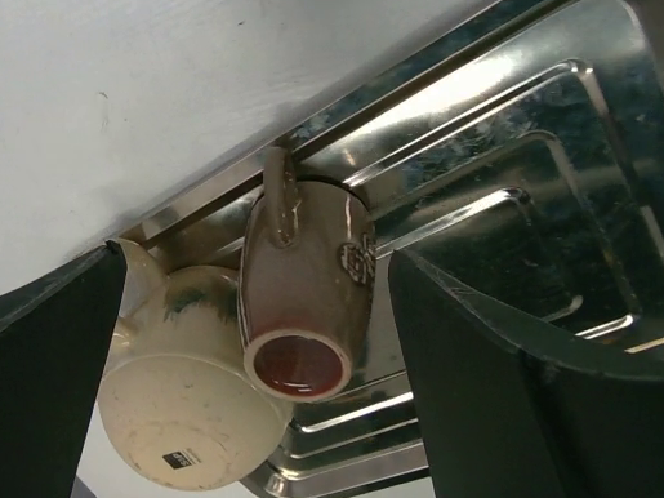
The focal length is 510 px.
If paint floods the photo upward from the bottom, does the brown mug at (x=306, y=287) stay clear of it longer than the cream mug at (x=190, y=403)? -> Yes
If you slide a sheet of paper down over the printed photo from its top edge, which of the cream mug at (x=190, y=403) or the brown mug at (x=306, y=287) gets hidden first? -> The brown mug
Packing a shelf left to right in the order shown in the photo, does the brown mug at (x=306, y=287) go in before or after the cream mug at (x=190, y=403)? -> After
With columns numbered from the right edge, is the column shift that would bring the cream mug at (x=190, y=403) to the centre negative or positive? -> Negative
